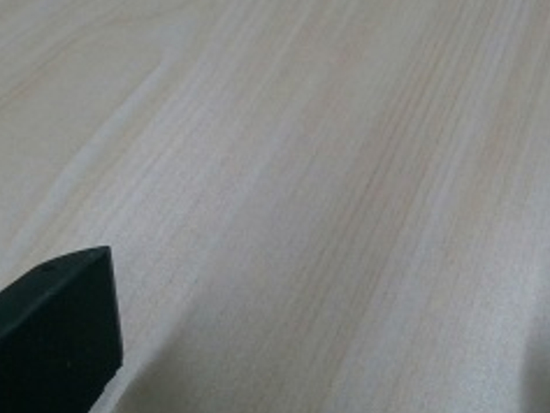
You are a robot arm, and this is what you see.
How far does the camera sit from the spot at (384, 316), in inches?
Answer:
About 4.2 in
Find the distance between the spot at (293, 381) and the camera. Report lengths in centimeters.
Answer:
About 9.9 cm
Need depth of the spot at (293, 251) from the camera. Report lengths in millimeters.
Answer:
About 116 mm
